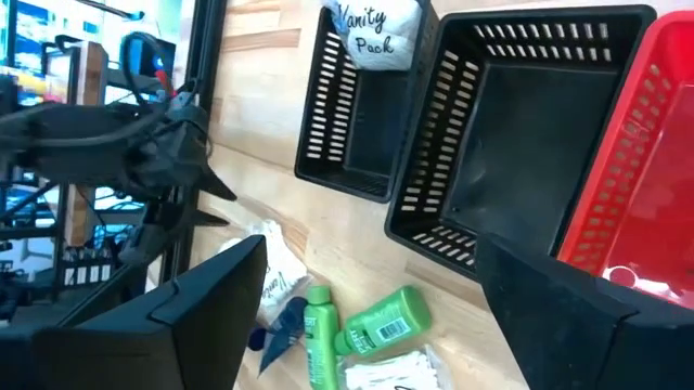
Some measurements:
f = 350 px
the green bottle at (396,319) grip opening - 0.03 m.
